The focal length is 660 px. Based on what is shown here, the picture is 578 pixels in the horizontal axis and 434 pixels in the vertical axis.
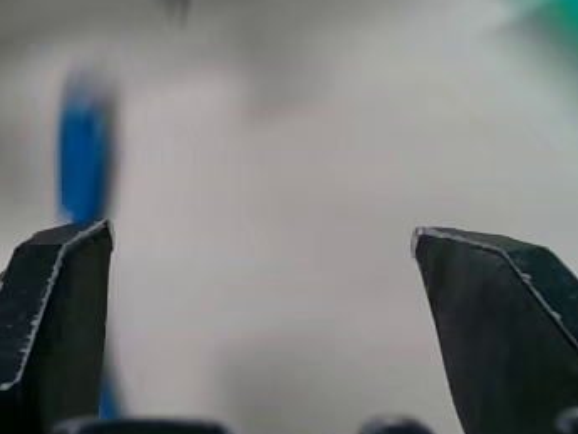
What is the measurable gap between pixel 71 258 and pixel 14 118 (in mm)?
103

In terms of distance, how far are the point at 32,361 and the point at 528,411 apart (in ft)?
0.176

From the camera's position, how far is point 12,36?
0.579 ft

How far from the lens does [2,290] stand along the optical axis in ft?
0.228

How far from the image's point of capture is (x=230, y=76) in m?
0.174

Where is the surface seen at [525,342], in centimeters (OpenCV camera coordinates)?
(2.6, 1.4, 7.7)

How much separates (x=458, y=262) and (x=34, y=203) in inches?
4.13

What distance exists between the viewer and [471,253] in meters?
0.091

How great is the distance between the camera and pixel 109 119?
0.168m

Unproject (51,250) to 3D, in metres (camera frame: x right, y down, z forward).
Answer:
(-0.028, 0.004, 0.076)

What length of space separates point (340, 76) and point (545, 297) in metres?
0.111

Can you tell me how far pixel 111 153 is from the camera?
6.44 inches

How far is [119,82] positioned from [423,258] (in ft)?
0.321

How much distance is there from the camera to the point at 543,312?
2.91 inches

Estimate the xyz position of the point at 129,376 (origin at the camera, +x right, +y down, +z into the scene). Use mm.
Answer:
(-34, 33, 137)

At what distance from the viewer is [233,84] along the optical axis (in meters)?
0.173

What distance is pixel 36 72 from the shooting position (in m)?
0.172
